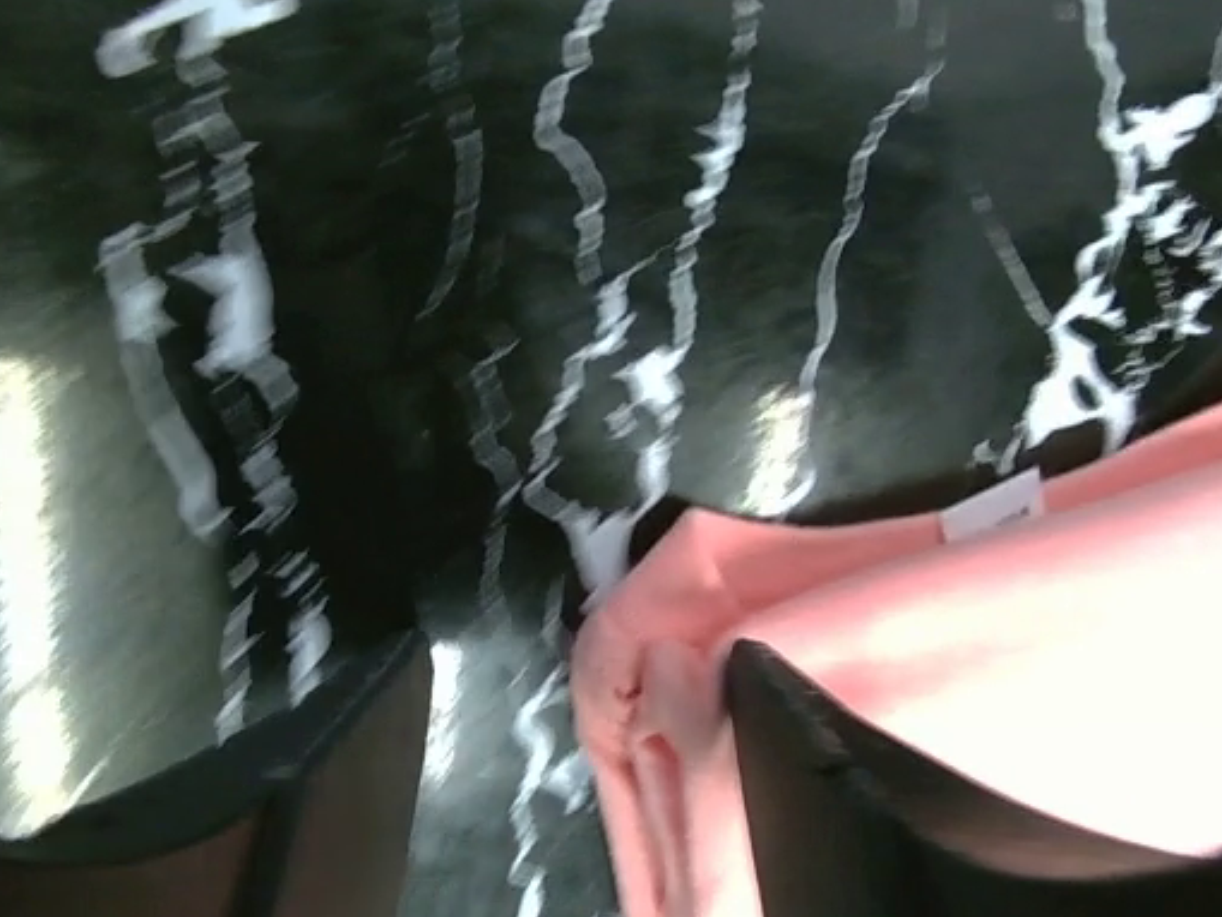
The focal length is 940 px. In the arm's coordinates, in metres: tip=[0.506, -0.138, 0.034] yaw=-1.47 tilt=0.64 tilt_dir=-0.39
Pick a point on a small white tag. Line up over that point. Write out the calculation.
Small white tag: at (995, 507)
Going straight down, the gripper lands at: (547, 625)
Gap right in the picture ≈ 0.093 m
Gap up in the picture ≈ 0.014 m
Picture right, in the arm's axes = (cos(yaw), sin(yaw)) = (cos(-1.47), sin(-1.47)) = (0.101, -0.995)
Picture up, in the arm's axes = (-sin(yaw), cos(yaw)) = (0.995, 0.101)
Move = gap right · picture right + gap up · picture up = 0.093 · (0.101, -0.995) + 0.014 · (0.995, 0.101) = (0.023, -0.091) m
New position = tip + move = (0.506, -0.138) + (0.023, -0.091) = (0.529, -0.229) m
Length of the move = √(0.023² + (-0.091)²) = 0.094 m
Lined up already (within 0.02 m)? 0.094 ≥ 0.02, so no
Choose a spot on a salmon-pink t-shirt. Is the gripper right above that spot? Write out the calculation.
Salmon-pink t-shirt: at (1067, 678)
Going straight down, the gripper lands at: (547, 625)
Gap right in the picture ≈ 0.087 m
Gap up in the picture ≈ -0.009 m
Picture right, in the arm's axes = (cos(yaw), sin(yaw)) = (cos(-1.47), sin(-1.47)) = (0.101, -0.995)
Picture up, in the arm's axes = (-sin(yaw), cos(yaw)) = (0.995, 0.101)
Move = gap right · picture right + gap up · picture up = 0.087 · (0.101, -0.995) + (-0.009) · (0.995, 0.101) = (0.000, -0.087) m
New position = tip + move = (0.506, -0.138) + (0.000, -0.087) = (0.506, -0.225) m
Length of the move = √(0.000² + (-0.087)²) = 0.087 m
Lined up (within 0.02 m)? 0.087 ≥ 0.02, so no
